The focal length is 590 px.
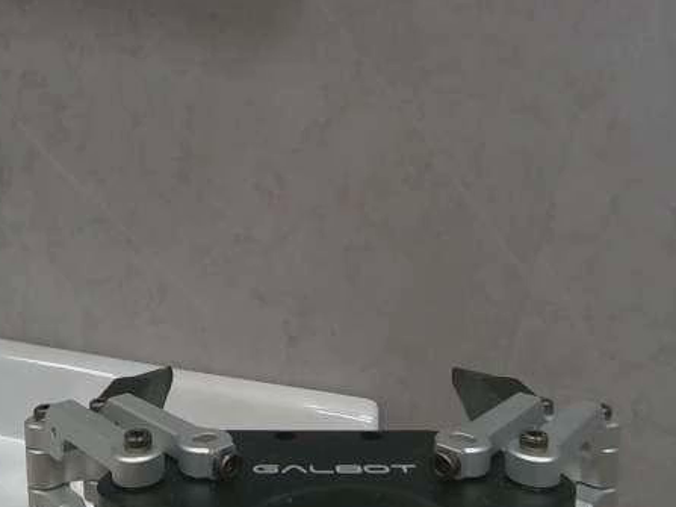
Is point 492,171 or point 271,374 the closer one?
point 492,171

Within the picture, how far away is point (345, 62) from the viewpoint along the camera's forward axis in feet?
1.25

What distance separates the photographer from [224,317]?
43.8cm

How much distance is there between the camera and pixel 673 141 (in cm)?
40.3

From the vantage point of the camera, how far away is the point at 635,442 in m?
0.48

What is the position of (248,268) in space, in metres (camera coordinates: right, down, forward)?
(-0.065, 0.011, 0.426)

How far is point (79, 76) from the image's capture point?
38.0 centimetres

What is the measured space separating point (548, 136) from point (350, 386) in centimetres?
22.8

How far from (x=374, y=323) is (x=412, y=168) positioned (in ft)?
0.38

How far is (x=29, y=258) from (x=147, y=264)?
90 mm

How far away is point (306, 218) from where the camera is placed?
0.41m

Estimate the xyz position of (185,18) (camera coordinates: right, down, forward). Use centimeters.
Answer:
(-9.9, -15.1, 37.0)

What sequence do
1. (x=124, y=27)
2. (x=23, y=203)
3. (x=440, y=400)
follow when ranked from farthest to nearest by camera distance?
(x=440, y=400), (x=23, y=203), (x=124, y=27)

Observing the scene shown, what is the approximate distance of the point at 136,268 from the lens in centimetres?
42.4

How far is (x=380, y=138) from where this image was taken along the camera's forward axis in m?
0.40

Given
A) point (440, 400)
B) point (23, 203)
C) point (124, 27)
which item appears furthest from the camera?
point (440, 400)

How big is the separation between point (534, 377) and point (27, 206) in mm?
394

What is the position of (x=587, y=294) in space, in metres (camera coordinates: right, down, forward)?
(0.176, 0.029, 0.437)

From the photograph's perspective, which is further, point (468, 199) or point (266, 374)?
point (266, 374)

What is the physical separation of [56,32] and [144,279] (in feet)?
0.59

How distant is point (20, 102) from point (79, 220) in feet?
0.29

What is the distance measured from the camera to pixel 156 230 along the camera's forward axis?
1.362 feet
